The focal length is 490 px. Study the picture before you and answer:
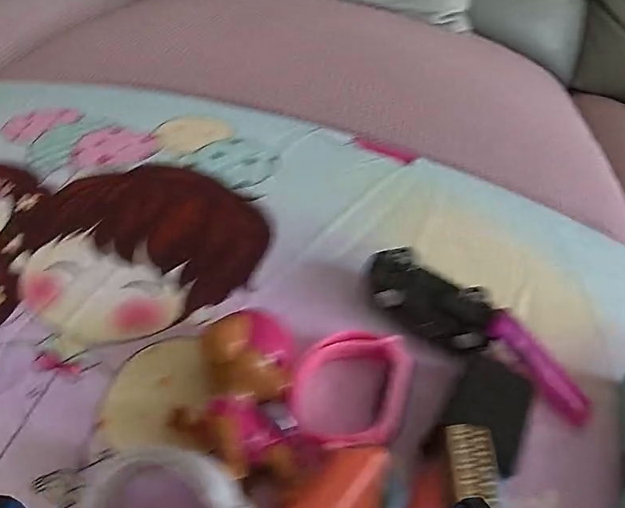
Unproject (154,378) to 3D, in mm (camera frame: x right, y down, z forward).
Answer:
(-70, 55, 207)

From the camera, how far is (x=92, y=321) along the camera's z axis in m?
0.221

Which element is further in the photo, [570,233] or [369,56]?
[369,56]

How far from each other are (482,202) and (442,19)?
1.619 feet

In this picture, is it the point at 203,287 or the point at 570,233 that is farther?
the point at 570,233

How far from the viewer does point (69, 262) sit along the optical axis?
0.797ft

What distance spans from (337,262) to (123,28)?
479mm

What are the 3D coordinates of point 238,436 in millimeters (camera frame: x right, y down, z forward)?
(-27, 68, 174)

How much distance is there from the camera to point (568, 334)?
271mm

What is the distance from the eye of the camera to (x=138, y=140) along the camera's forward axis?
337 mm

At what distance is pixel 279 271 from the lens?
10.31 inches

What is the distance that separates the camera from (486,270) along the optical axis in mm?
295

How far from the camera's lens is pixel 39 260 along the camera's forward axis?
0.788 ft

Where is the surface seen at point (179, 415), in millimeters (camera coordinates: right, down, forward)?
(-51, 62, 178)

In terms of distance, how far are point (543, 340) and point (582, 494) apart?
92 mm

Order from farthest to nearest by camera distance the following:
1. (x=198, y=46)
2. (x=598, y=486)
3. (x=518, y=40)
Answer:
1. (x=518, y=40)
2. (x=198, y=46)
3. (x=598, y=486)

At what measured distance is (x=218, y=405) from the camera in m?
0.180

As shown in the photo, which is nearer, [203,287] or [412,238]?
[203,287]

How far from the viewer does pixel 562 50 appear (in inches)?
31.50

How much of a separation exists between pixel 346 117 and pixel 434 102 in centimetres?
11.5

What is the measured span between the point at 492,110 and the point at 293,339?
15.77 inches

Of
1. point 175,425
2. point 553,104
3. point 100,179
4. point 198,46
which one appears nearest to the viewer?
point 175,425

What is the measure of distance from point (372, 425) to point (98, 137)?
277 mm
